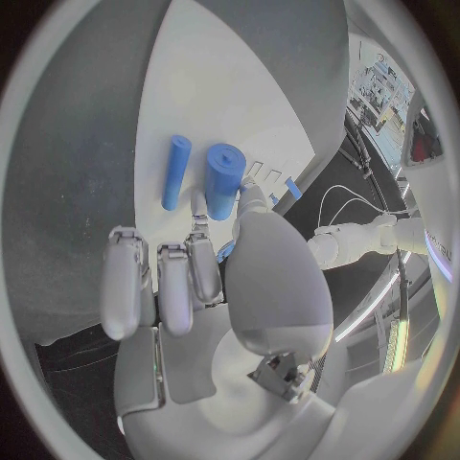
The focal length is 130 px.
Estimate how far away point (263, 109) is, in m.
0.10
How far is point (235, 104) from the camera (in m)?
0.09
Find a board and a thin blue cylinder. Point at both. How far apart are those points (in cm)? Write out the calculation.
Board: pixel (221, 86), depth ~ 6.9 cm
Thin blue cylinder: pixel (175, 172), depth ~ 8.4 cm
Offset across the image ~ 5.7 cm
Depth offset = 8.4 - 6.9 = 1.5 cm
Straight-line distance = sqrt(offset across the image**2 + depth offset**2) = sqrt(5.7**2 + 1.5**2) = 5.9 cm
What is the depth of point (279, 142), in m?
0.16
